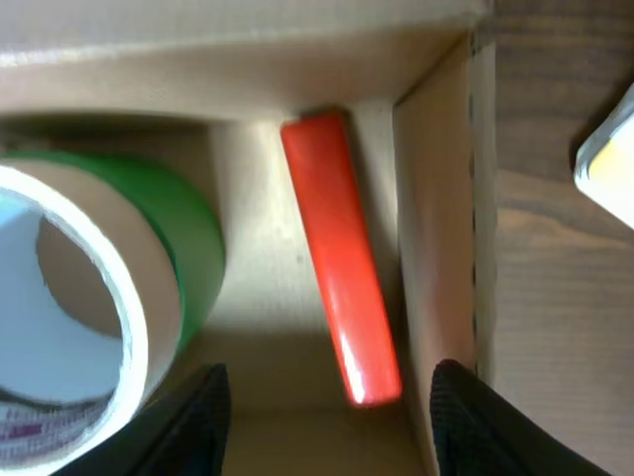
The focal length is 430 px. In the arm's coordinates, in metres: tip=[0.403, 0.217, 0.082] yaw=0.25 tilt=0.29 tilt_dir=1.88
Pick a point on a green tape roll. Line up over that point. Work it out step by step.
Green tape roll: at (159, 192)
Going straight down, the gripper lands at: (333, 307)
Error right in the picture ~ -0.061 m
Error up in the picture ~ 0.041 m
Picture right, in the arm's axes = (cos(yaw), sin(yaw)) = (cos(0.25), sin(0.25)) = (0.969, 0.247)
Picture up, in the arm's axes = (-sin(yaw), cos(yaw)) = (-0.247, 0.969)
Move = error right * picture right + error up * picture up = -0.061 * (0.969, 0.247) + 0.041 * (-0.247, 0.969) = (-0.069, 0.025) m
New position = tip + move = (0.403, 0.217) + (-0.069, 0.025) = (0.334, 0.242) m
Length of the move = sqrt((-0.069)**2 + 0.025**2) = 0.073 m
Lined up to begin with (within 0.02 m)? 0.073 >= 0.02, so no
